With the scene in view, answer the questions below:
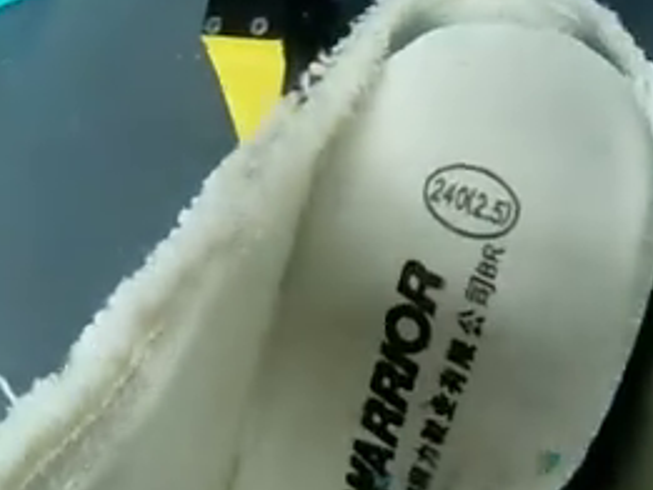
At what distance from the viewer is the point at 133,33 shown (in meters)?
0.172

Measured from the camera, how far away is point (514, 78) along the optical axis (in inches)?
3.80

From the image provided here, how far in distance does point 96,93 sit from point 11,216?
0.170ft

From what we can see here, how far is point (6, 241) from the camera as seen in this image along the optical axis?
0.167m

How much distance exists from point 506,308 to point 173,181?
10.1 cm

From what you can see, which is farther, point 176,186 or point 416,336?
point 176,186

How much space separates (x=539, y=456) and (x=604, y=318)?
0.028 meters

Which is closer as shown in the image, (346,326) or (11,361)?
(346,326)

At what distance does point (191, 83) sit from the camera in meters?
0.157

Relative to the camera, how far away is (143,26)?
6.75 inches

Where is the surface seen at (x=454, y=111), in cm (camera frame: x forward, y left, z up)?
(9.8, -2.3, 2.6)

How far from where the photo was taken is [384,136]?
10.0 centimetres

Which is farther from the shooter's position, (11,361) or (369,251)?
(11,361)

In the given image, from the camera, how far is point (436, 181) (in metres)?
0.096

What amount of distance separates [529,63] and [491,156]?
22 mm

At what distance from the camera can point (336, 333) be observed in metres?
0.098

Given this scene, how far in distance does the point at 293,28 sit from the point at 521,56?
48 millimetres

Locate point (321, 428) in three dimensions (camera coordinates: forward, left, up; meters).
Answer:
(0.097, 0.002, -0.035)

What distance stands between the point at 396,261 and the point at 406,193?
1.3 centimetres

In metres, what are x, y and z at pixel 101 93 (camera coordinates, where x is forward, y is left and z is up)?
(0.168, 0.080, 0.055)

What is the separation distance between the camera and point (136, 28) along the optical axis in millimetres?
172
